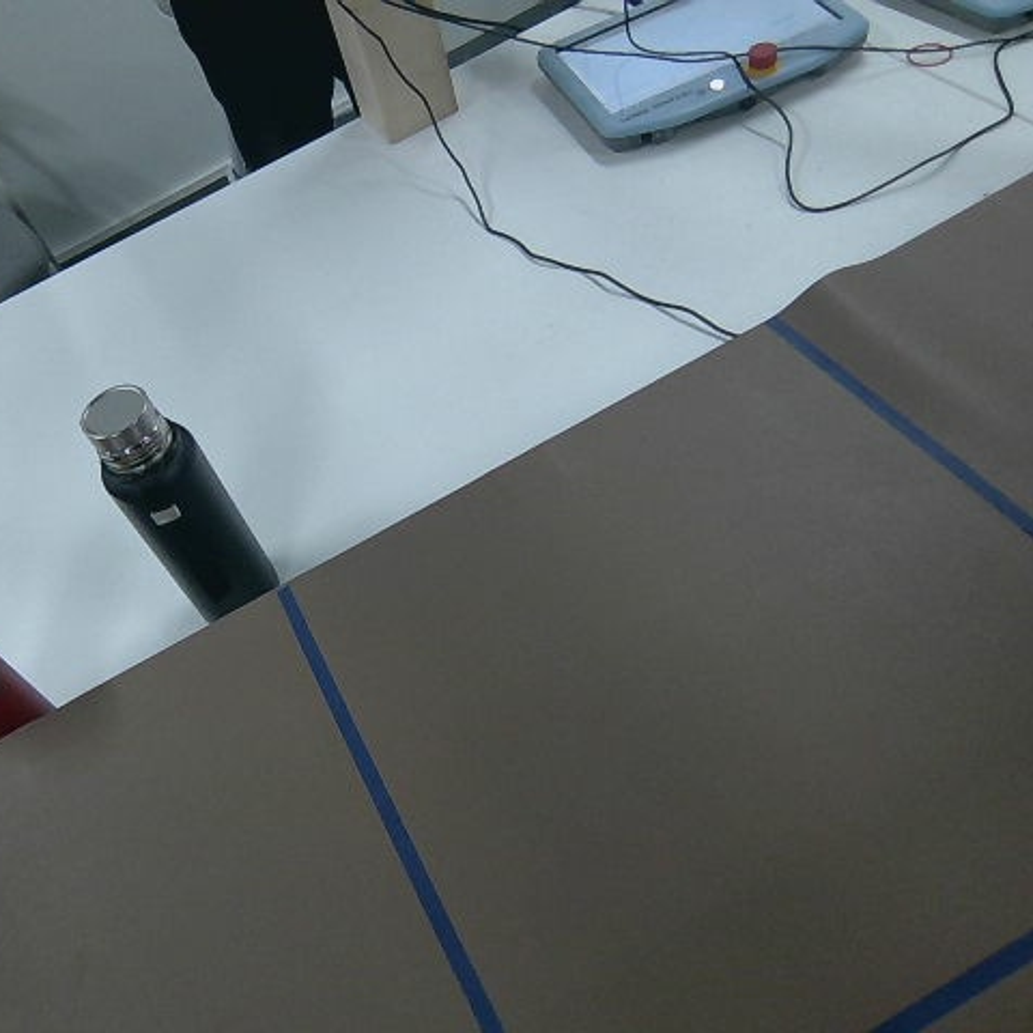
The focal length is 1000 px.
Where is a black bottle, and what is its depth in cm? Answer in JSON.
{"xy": [162, 483], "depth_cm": 67.1}
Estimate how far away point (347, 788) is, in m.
0.592
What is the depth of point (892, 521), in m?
0.601
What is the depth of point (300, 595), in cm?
68.8
